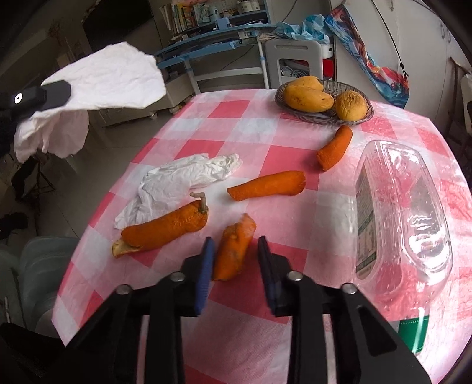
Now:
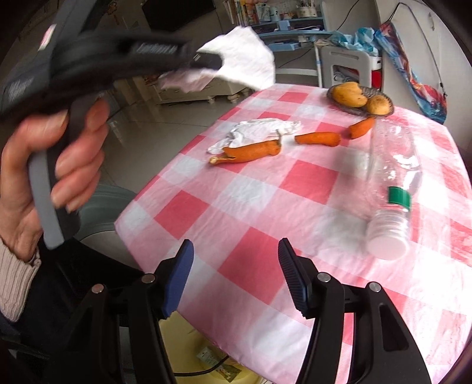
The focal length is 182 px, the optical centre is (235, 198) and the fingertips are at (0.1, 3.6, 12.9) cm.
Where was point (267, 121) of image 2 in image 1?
[184, 165]
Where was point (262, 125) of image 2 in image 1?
[176, 175]
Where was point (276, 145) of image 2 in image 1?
[198, 213]
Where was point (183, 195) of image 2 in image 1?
[97, 299]
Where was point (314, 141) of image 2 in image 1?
[262, 194]
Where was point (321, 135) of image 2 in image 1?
[271, 181]
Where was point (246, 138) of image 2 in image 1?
[156, 202]
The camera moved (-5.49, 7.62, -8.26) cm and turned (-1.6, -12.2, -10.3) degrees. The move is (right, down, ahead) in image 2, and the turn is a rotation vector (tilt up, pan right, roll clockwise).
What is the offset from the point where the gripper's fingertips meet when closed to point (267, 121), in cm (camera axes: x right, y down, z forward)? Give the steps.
Same point in image 1: (184, 165)
Lens distortion: too large to triangulate
Depth by eye: about 25.9 cm
Right of the camera: about 4.8 cm
Down from the camera: about -11.8 cm
From the fingertips = (right, down, depth) - fingertips = (4.8, -11.8, 25.9) - (0.1, 3.6, 12.9) = (4.7, -15.4, 13.0) cm
Between the fingers? no
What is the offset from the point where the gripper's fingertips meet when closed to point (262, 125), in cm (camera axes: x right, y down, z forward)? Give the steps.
Same point in image 1: (176, 175)
Lens distortion: too large to triangulate
Depth by eye: about 25.4 cm
Right of the camera: about 3.9 cm
Down from the camera: about -10.9 cm
From the fingertips = (right, down, depth) - fingertips = (3.9, -10.9, 25.4) - (0.1, 3.6, 12.9) = (3.8, -14.5, 12.5) cm
Between the fingers? no
